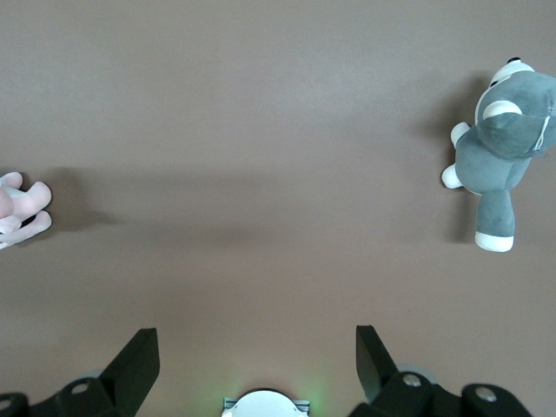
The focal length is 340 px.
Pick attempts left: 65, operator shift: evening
Input: Guess how far the spot at pixel (193,230) is from the lens. I need it in mm.
Output: 621
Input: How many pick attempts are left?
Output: 65 attempts
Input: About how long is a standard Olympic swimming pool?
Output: 50 metres
Input: Estimate how far from the lens the husky at (500,148) is. I need it in mm.
Output: 456
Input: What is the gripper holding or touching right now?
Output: nothing
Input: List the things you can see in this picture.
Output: grey-blue and white plush toy, pink plush toy, black gripper fingers, white rounded part
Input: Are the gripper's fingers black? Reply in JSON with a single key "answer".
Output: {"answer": "yes"}
